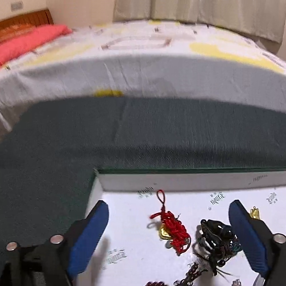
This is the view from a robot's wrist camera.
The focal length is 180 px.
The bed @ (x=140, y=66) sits 37.6 centimeters from the camera.
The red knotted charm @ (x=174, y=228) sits 13.9 centimeters from the camera.
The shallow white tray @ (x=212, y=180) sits 16.5 centimeters from the camera.
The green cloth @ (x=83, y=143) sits 25.0 centimeters from the camera.
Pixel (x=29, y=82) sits 43.6 centimeters from the camera.
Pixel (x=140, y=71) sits 38.0 centimeters from the camera.
